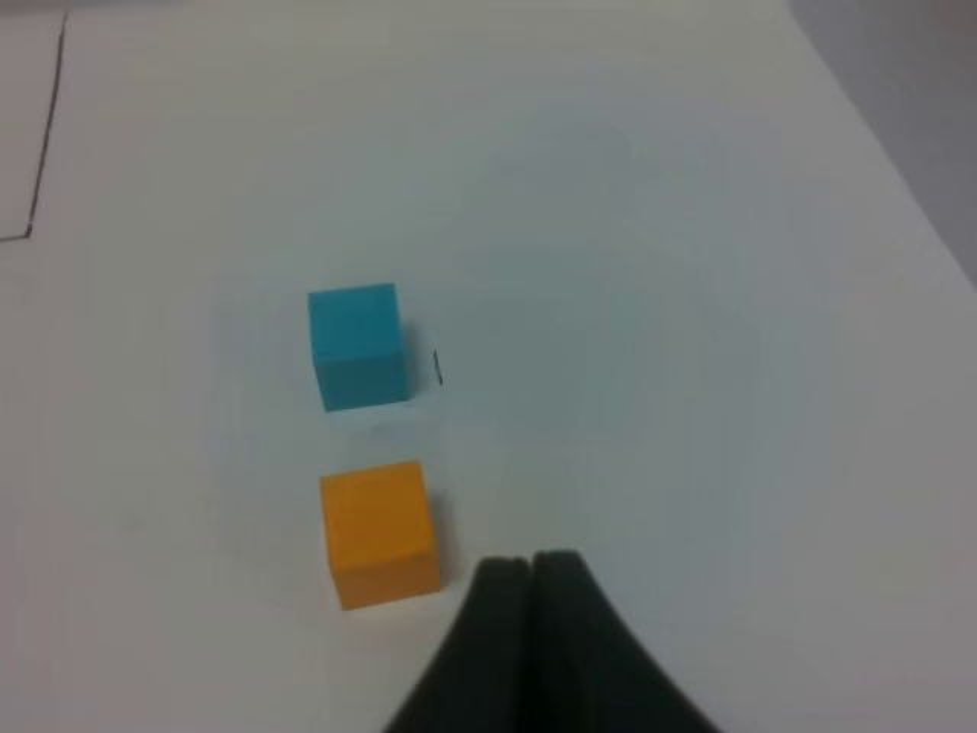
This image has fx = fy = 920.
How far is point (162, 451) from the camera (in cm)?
41.7
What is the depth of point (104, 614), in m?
0.371
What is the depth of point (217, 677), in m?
0.357
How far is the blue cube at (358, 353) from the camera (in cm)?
42.5
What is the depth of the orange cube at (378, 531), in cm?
37.1
